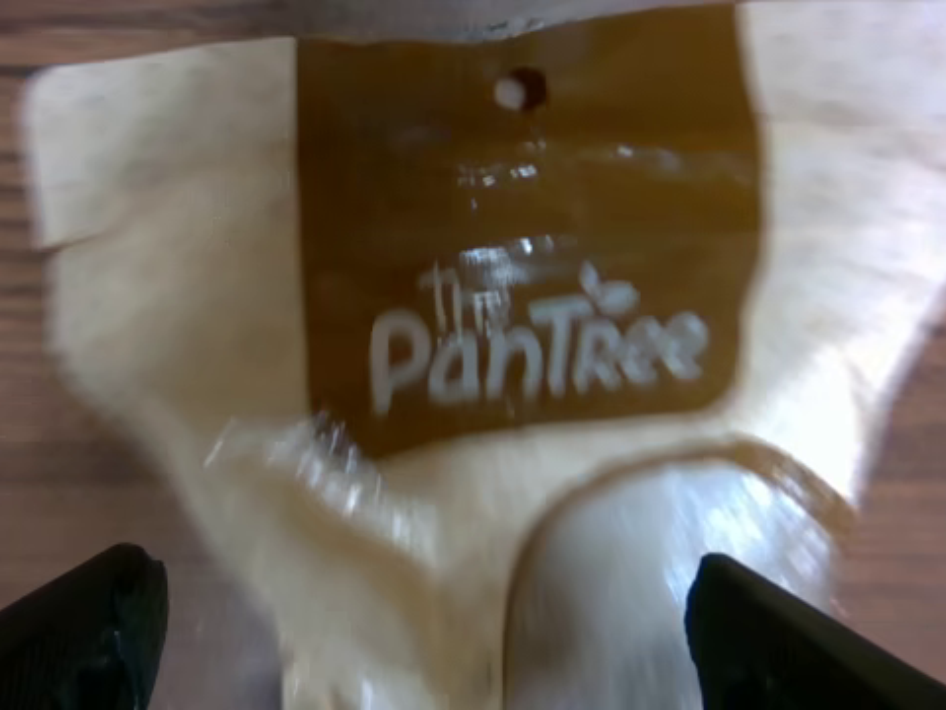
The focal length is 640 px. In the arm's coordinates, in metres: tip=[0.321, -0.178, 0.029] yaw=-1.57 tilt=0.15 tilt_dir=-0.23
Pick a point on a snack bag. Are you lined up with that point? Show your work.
Snack bag: pixel (505, 288)
Spot straight below the gripper: (411, 487)
Error right in the image ≈ 0.016 m
Error up in the image ≈ 0.038 m
Image right, in the arm's axes = (cos(yaw), sin(yaw)) = (cos(-1.57), sin(-1.57)) = (0.001, -1.000)
Image up, in the arm's axes = (-sin(yaw), cos(yaw)) = (1.000, 0.001)
Move = error right · image right + error up · image up = 0.016 · (0.001, -1.000) + 0.038 · (1.000, 0.001) = (0.038, -0.016) m
Goal = tip + move = (0.321, -0.178) + (0.038, -0.016) = (0.359, -0.194) m
Distance to move = √(0.038² + (-0.016)²) = 0.041 m
Lined up (within 0.02 m)? 0.041 ≥ 0.02, so no
